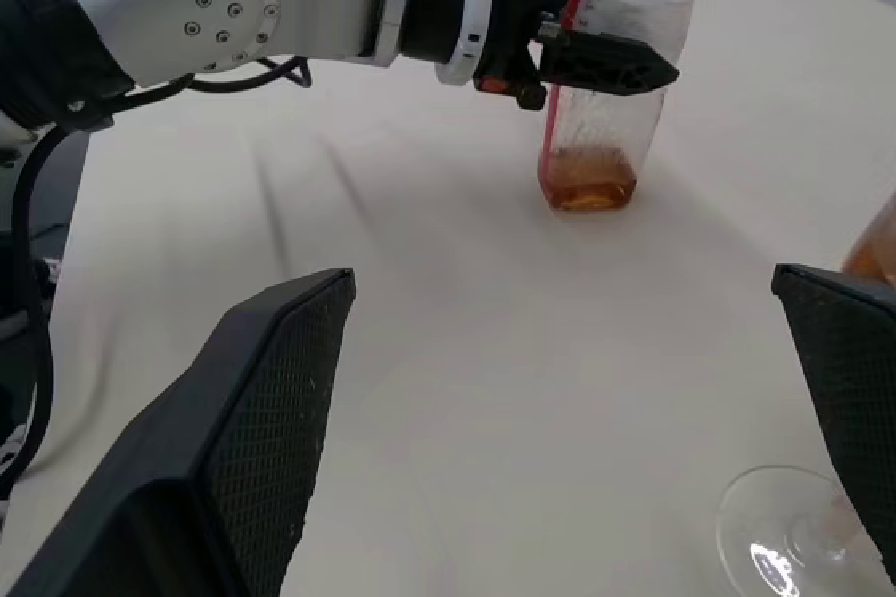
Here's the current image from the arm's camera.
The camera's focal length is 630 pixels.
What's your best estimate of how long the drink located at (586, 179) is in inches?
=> Around 2.3 in.
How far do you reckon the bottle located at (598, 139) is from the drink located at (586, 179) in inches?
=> Around 1.1 in.
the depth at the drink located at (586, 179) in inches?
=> Around 14.8 in.
